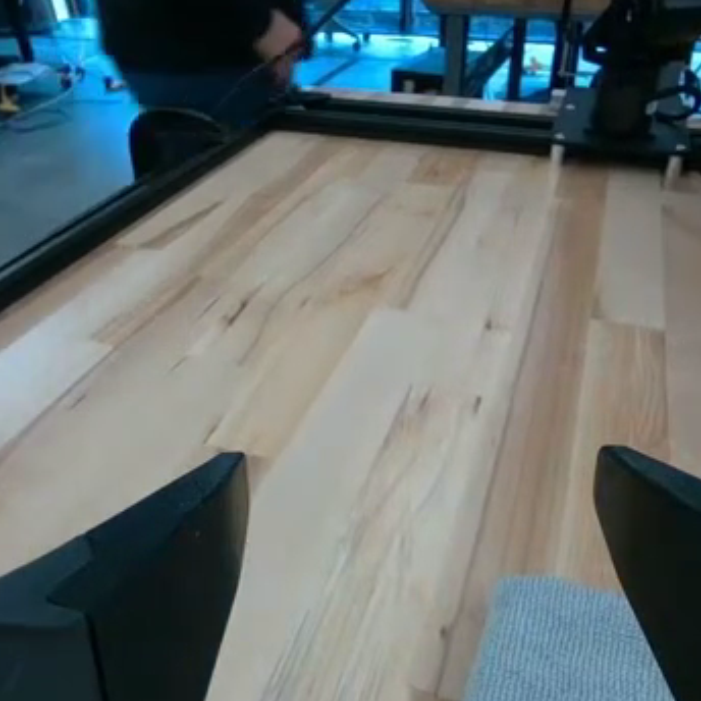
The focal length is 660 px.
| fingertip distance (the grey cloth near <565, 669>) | 13.3 centimeters |
